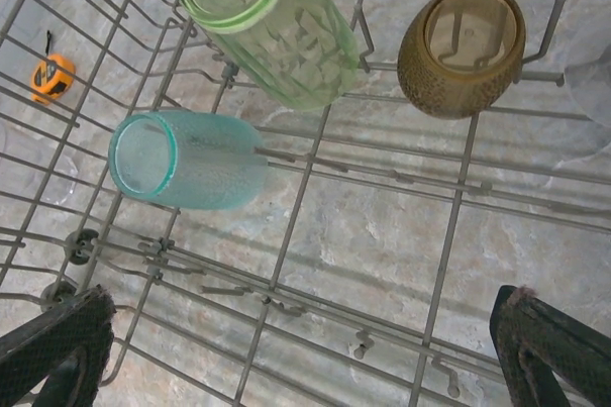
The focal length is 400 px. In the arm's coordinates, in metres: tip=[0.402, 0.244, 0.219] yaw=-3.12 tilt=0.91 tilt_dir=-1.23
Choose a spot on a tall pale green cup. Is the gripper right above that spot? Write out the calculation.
Tall pale green cup: pixel (263, 13)
Going straight down, the gripper lands at: (412, 323)
Offset right in the picture ~ -0.036 m
Offset up in the picture ~ 0.141 m
Picture right, in the arm's axes = (cos(yaw), sin(yaw)) = (cos(-3.12), sin(-3.12)) = (-1.000, -0.022)
Picture up, in the arm's axes = (-sin(yaw), cos(yaw)) = (0.022, -1.000)
Move = offset right * picture right + offset up * picture up = -0.036 * (-1.000, -0.022) + 0.141 * (0.022, -1.000) = (0.039, -0.140) m
Goal = tip + move = (0.402, 0.244) + (0.039, -0.140) = (0.441, 0.104) m
Distance to move = sqrt(0.039**2 + (-0.140)**2) = 0.145 m
Lined up (within 0.02 m)? 0.145 >= 0.02, so no
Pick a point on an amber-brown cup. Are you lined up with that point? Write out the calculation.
Amber-brown cup: pixel (461, 49)
Going straight down, the gripper lands at: (412, 323)
Offset right in the picture ~ 0.053 m
Offset up in the picture ~ 0.126 m
Picture right, in the arm's axes = (cos(yaw), sin(yaw)) = (cos(-3.12), sin(-3.12)) = (-1.000, -0.022)
Picture up, in the arm's axes = (-sin(yaw), cos(yaw)) = (0.022, -1.000)
Move = offset right * picture right + offset up * picture up = 0.053 * (-1.000, -0.022) + 0.126 * (0.022, -1.000) = (-0.050, -0.127) m
Goal = tip + move = (0.402, 0.244) + (-0.050, -0.127) = (0.352, 0.117) m
Distance to move = sqrt((-0.050)**2 + (-0.127)**2) = 0.136 m
Lined up (within 0.02 m)? 0.136 >= 0.02, so no
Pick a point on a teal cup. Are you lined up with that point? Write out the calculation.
Teal cup: pixel (187, 161)
Going straight down, the gripper lands at: (412, 323)
Offset right in the picture ~ -0.109 m
Offset up in the picture ~ 0.091 m
Picture right, in the arm's axes = (cos(yaw), sin(yaw)) = (cos(-3.12), sin(-3.12)) = (-1.000, -0.022)
Picture up, in the arm's axes = (-sin(yaw), cos(yaw)) = (0.022, -1.000)
Move = offset right * picture right + offset up * picture up = -0.109 * (-1.000, -0.022) + 0.091 * (0.022, -1.000) = (0.111, -0.089) m
Goal = tip + move = (0.402, 0.244) + (0.111, -0.089) = (0.513, 0.155) m
Distance to move = sqrt(0.111**2 + (-0.089)**2) = 0.142 m
Lined up (within 0.02 m)? 0.142 >= 0.02, so no
